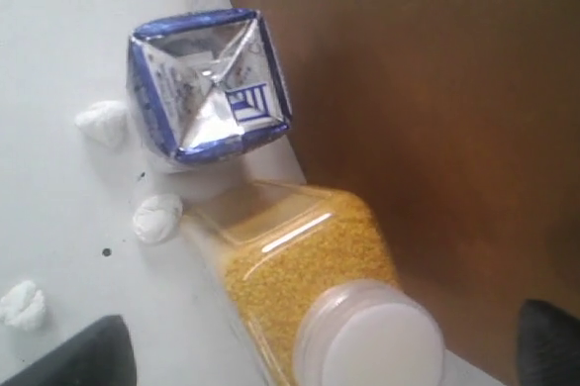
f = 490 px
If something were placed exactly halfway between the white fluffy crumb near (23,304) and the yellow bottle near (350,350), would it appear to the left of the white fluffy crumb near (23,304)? no
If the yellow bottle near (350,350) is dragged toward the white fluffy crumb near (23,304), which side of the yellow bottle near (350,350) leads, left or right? left
